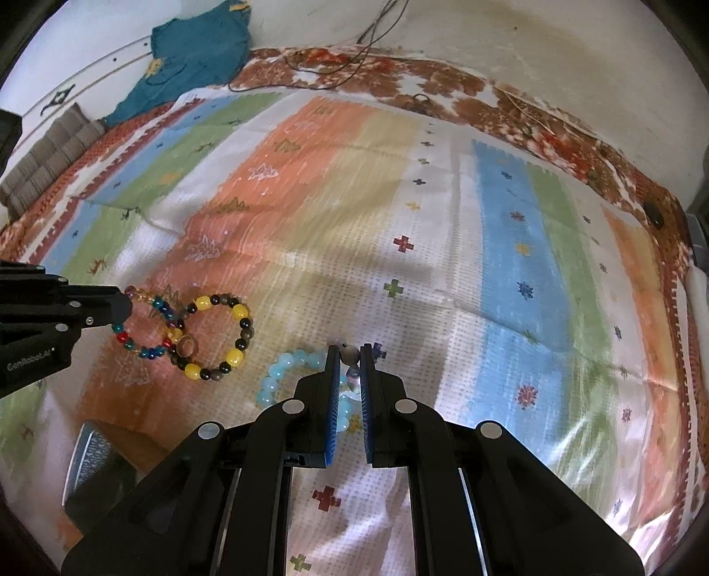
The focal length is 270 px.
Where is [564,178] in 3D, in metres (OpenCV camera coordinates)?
(0.451, -0.239, 0.418)

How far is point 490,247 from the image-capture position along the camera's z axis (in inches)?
10.80

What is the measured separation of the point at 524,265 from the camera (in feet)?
0.881

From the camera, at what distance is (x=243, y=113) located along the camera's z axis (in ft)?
1.331

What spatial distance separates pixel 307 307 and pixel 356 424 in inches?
3.97

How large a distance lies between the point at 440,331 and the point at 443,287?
0.048 metres

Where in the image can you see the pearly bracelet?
(348, 355)

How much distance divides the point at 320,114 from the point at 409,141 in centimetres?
16.7

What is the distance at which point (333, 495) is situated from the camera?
146mm

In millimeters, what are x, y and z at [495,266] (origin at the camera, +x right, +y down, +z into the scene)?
(149, -24, 261)

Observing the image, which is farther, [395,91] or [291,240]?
[395,91]

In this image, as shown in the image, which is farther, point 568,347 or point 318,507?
point 568,347

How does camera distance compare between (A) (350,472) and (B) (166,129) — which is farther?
(B) (166,129)

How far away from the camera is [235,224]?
10.34 inches

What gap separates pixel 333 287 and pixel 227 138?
1.069 feet

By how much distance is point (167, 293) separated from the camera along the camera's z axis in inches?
8.51

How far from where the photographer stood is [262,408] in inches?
7.03

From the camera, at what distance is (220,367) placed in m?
0.187
